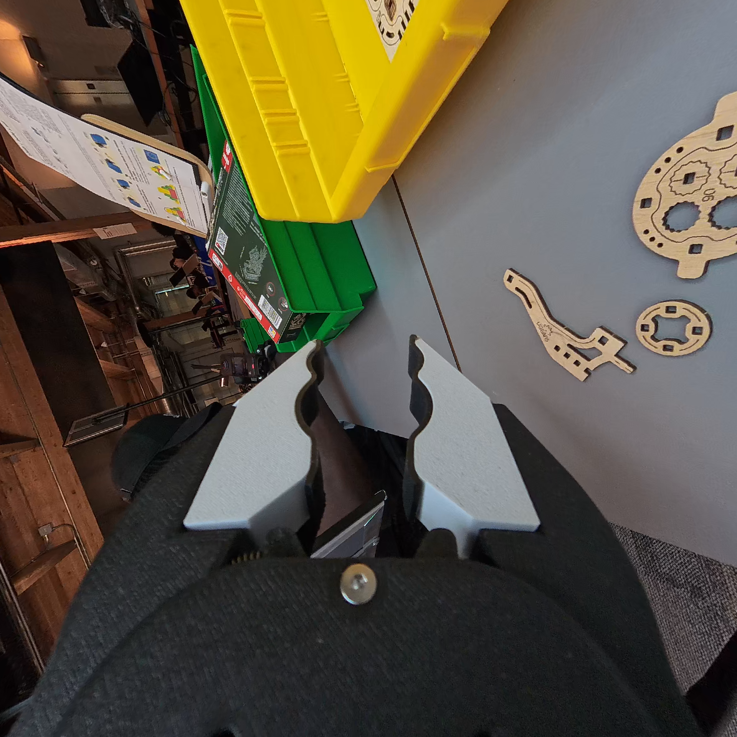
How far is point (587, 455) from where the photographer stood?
17.5cm

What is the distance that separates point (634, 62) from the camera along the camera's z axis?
107 mm

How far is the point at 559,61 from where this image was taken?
125 millimetres

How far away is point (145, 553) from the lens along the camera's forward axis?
0.191 ft

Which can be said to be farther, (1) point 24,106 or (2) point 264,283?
(1) point 24,106

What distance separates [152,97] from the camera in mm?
1658

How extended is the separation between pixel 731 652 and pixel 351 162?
693mm

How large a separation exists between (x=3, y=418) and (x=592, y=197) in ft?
17.587

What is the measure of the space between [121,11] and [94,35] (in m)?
5.655

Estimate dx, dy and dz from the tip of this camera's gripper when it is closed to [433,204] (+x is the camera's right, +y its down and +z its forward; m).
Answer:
(0.045, -0.099, 0.060)

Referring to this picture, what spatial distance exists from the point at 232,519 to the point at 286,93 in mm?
287

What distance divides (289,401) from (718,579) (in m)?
1.256

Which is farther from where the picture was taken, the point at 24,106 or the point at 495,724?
the point at 24,106

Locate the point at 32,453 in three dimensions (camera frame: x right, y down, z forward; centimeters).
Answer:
(-381.1, 96.5, 351.0)

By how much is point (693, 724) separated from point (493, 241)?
18.9cm

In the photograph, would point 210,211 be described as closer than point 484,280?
No

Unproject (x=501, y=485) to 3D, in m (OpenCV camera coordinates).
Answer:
(0.030, 0.026, 0.069)

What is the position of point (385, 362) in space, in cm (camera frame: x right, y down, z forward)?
(2.2, -0.7, 38.9)

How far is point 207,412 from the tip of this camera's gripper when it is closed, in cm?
51.0

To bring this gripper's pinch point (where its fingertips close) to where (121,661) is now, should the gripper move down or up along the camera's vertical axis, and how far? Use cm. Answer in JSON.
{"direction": "down", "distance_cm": 5.5}

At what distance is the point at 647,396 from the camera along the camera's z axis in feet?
0.455

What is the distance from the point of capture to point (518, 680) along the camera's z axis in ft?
0.133

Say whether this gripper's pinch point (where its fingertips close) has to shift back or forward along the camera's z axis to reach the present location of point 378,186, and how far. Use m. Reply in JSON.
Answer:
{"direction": "forward", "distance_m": 0.055}

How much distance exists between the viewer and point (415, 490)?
7.1cm

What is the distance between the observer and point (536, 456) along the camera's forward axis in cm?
7.7

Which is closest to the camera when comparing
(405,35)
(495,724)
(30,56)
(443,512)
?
(495,724)

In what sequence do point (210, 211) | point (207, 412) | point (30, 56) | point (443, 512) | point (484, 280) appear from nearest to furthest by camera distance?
1. point (443, 512)
2. point (484, 280)
3. point (207, 412)
4. point (210, 211)
5. point (30, 56)
